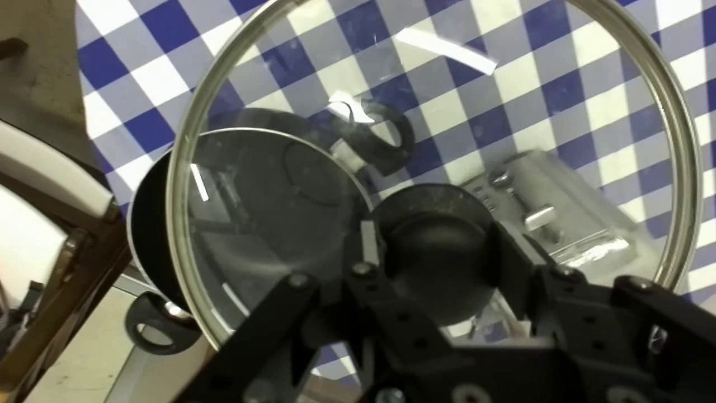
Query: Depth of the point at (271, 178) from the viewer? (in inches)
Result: Estimated at 8.7 inches.
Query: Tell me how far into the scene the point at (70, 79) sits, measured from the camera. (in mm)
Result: It's roughly 1128 millimetres from the lens.
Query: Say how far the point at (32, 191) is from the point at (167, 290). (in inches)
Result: I'd say 23.1 inches.
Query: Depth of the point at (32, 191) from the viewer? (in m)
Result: The camera is 0.807 metres from the point at (32, 191).
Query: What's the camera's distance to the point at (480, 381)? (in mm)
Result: The depth is 76 millimetres.
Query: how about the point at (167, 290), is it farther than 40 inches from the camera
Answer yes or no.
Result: No
